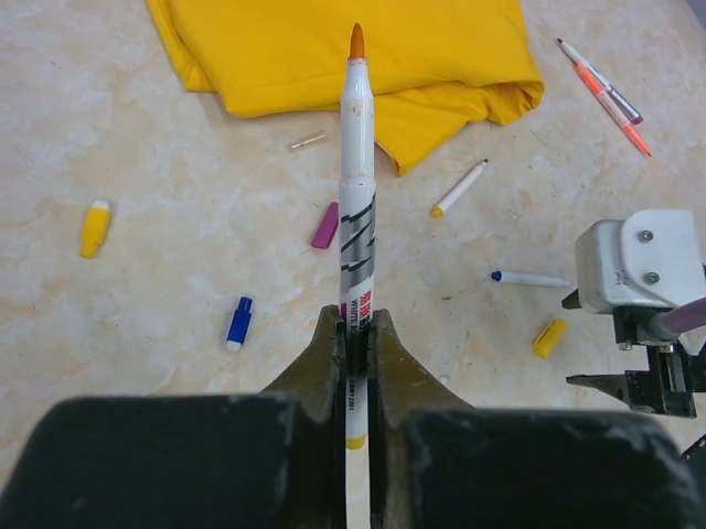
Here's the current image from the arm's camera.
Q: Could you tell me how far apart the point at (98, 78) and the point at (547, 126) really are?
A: 42.2 cm
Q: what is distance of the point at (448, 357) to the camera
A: 35.5 cm
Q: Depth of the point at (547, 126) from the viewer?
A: 45.5 cm
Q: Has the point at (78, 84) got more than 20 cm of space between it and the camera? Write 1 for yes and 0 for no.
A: 1
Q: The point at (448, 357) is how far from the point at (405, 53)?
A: 25.4 cm
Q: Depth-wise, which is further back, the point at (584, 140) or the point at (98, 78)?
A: The point at (584, 140)
